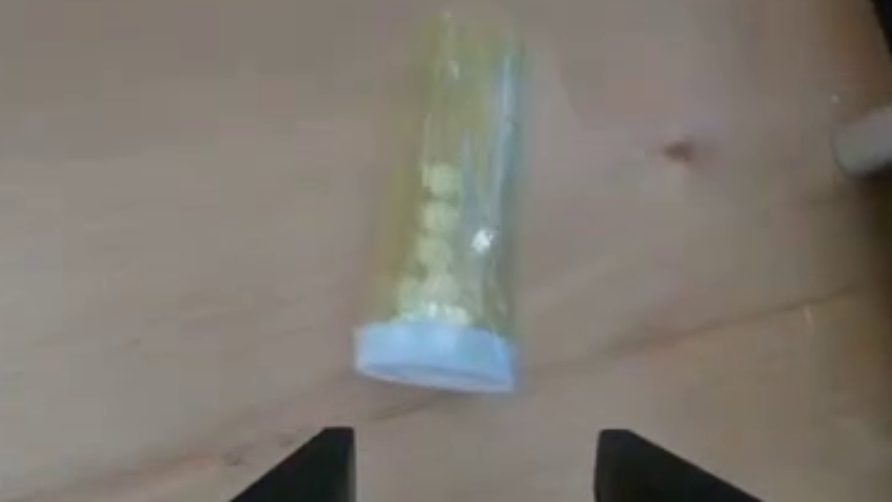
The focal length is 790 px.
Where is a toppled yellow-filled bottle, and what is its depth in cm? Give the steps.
Pixel: (449, 207)
Opposite edges: (434, 386), (443, 17)
Apparent span = √((443 - 434)² + (386 - 17)²) = 369 px
Real span ≈ 7.1 cm
Distance from the camera = focal length × real span / apparent span = 790 × 7.1 / 369 = 15.2 cm
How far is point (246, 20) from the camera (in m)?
0.145
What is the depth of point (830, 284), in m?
0.161
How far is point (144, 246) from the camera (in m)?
0.138
